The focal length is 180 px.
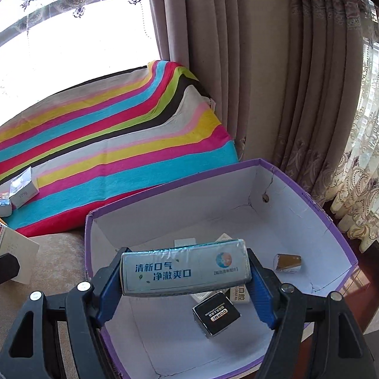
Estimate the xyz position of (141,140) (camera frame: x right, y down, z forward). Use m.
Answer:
(-0.108, -0.114, 0.398)

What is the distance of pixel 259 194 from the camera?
1.132 feet

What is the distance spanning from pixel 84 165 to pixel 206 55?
0.42 meters

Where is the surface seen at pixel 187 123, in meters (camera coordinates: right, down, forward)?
(-0.005, -0.156, 0.409)

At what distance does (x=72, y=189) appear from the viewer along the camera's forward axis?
0.930 ft

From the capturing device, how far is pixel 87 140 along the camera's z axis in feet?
1.44

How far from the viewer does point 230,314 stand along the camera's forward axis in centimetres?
15.6

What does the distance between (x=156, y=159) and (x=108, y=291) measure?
0.924 ft

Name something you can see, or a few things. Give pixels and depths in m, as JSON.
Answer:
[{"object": "open purple-rimmed box", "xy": [321, 216], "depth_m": 0.214}]

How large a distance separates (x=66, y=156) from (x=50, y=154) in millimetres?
110

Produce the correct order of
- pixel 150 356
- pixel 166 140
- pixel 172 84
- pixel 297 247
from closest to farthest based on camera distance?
pixel 150 356 → pixel 297 247 → pixel 166 140 → pixel 172 84

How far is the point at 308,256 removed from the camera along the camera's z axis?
0.24 m

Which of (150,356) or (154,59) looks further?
(154,59)

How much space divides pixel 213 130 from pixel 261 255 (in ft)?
0.85

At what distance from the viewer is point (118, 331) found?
15.5cm

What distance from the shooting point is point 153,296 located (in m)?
0.08

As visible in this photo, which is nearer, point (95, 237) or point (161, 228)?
point (95, 237)

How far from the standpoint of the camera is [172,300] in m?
0.24
